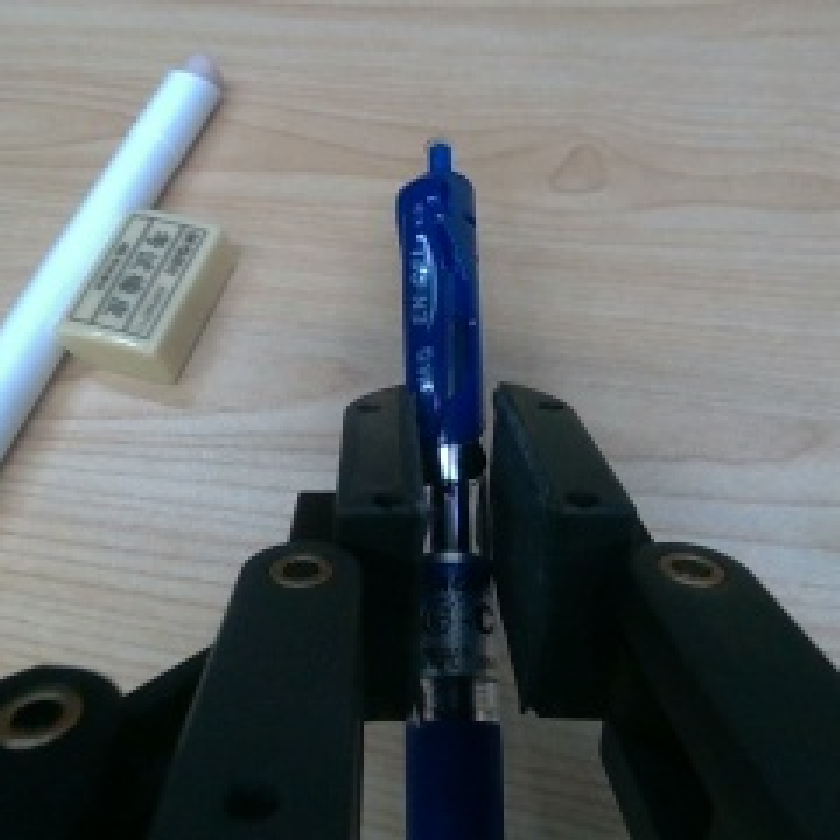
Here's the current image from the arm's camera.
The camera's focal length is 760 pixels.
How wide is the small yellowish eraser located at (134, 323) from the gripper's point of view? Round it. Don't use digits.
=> Two centimetres.
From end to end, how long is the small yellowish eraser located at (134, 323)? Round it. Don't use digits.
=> Three centimetres.
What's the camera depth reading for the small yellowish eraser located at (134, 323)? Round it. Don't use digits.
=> Fourteen centimetres.
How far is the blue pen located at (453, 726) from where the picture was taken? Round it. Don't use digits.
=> Nine centimetres.
